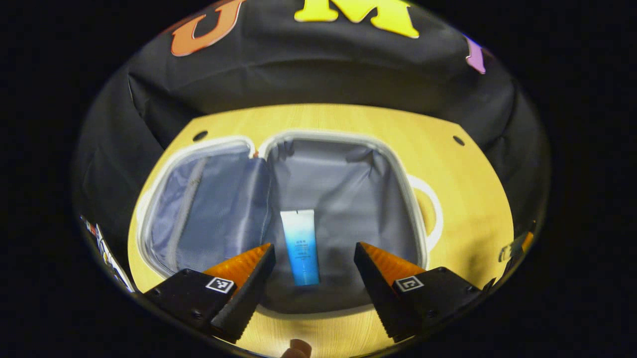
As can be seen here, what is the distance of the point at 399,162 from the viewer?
0.20m

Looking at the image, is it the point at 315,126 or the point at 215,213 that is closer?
the point at 215,213

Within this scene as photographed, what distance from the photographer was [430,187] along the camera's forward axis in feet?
0.85

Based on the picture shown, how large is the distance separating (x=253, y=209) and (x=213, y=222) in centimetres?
7.0

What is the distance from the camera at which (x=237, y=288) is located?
0.06 metres

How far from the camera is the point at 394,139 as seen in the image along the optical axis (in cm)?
34.3

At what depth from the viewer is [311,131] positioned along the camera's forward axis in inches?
9.68

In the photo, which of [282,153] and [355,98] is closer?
[282,153]

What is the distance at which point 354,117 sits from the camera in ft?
1.30

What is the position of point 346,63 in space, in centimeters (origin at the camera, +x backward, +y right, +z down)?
(-29.7, 7.5, -34.9)

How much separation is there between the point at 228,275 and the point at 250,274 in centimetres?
1.6

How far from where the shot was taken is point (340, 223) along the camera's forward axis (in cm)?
21.9

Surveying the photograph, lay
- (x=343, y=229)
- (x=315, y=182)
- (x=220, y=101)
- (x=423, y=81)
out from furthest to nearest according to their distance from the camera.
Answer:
(x=220, y=101), (x=423, y=81), (x=315, y=182), (x=343, y=229)

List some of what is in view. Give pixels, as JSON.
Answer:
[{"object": "tube", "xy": [300, 246]}]

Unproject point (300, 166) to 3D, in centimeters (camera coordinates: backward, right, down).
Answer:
(-27.1, -3.0, -2.9)

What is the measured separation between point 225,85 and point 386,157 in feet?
1.61

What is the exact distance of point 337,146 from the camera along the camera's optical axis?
25.6 cm

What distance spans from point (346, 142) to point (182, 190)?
0.29 m
